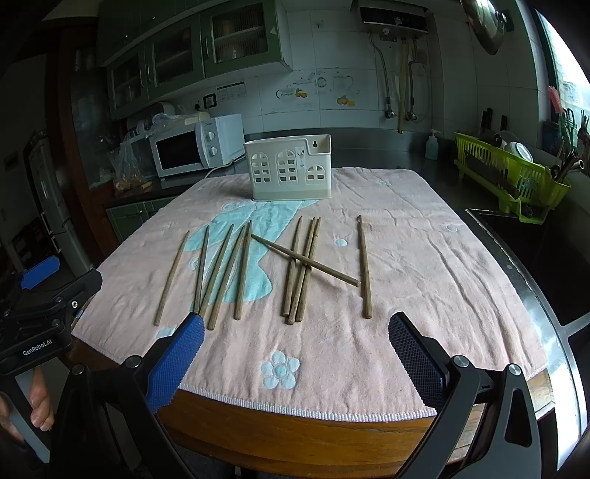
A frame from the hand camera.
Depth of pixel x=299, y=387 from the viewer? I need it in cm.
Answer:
18.0
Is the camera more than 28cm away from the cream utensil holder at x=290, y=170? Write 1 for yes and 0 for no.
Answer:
1
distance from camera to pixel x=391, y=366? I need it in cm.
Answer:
18.3
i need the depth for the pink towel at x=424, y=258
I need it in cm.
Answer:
30.4
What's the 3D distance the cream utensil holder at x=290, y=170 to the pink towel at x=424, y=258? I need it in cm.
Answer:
33.3
